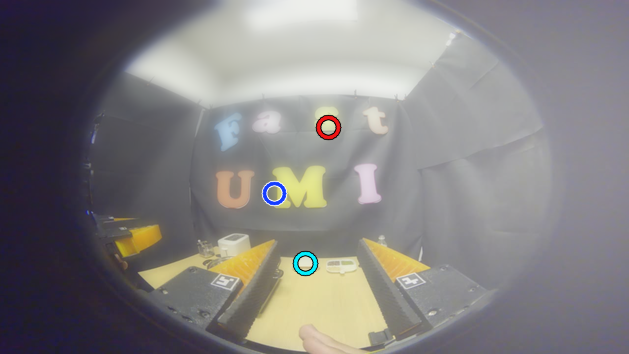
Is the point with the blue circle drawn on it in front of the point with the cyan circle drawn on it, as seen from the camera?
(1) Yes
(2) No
(2)
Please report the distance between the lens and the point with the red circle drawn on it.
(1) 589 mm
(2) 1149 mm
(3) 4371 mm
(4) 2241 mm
(2)
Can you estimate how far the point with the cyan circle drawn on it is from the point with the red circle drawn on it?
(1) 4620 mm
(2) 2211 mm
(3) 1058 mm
(3)
